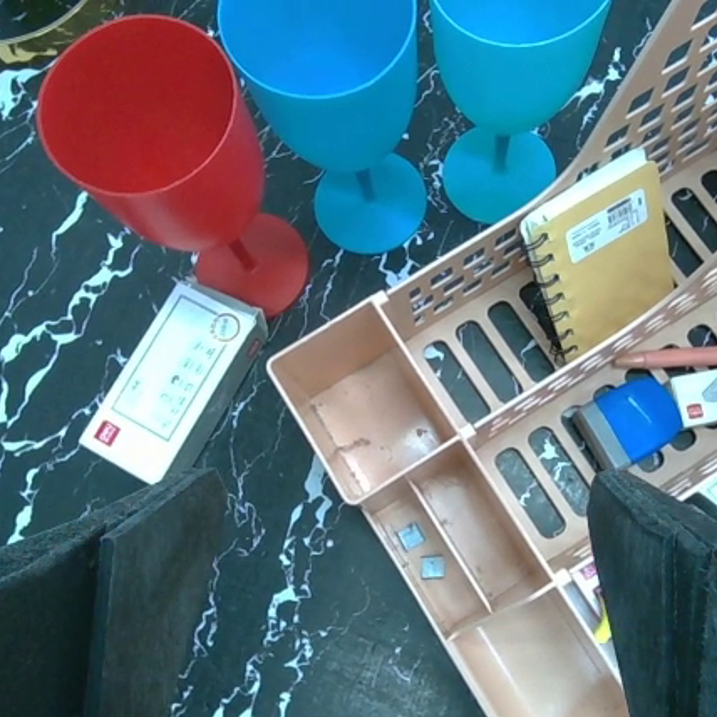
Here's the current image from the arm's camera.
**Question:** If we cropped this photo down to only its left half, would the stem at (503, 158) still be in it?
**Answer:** no

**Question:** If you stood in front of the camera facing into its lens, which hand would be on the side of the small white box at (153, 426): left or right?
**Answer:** right

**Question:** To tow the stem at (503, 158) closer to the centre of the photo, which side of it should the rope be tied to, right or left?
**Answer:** left

